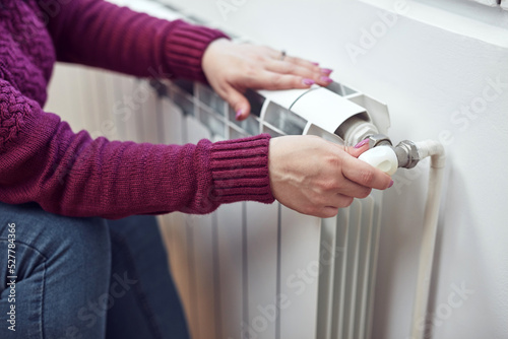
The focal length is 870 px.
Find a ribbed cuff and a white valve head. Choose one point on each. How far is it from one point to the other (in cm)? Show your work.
Ribbed cuff: pixel (241, 170), depth: about 116.8 cm
White valve head: pixel (381, 158), depth: about 112.4 cm
Difference in the image plane: about 18.3 cm
Depth difference = 116.8 - 112.4 = 4.4 cm
Total distance = sqrt(difference in the image plane^2 + depth difference^2) = sqrt(18.3^2 + 4.4^2) = 18.8 cm
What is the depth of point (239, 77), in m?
1.358
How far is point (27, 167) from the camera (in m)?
1.206
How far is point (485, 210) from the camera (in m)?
1.202
